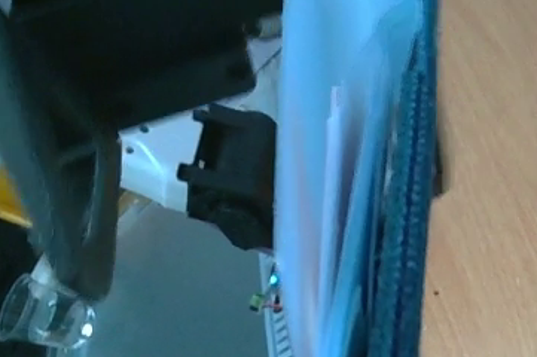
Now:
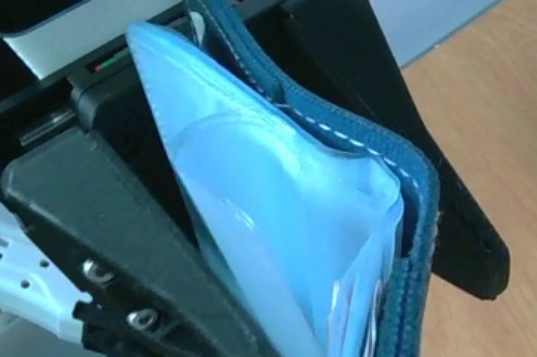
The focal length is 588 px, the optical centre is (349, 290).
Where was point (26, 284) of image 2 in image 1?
[130, 150]
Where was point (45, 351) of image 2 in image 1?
[171, 235]
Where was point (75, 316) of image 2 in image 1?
[179, 178]
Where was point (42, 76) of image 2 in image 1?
moved
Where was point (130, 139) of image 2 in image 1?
moved
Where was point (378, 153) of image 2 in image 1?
moved
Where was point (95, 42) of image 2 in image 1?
out of view
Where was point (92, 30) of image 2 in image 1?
out of view
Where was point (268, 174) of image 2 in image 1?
moved
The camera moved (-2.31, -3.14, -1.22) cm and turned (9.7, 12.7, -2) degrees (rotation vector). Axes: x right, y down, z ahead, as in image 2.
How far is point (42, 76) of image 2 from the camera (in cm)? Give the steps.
Match in image 1: it moved, so can't triangulate
Depth: about 13.8 cm
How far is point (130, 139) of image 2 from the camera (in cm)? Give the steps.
Match in image 1: it moved, so can't triangulate
Depth: about 13.2 cm
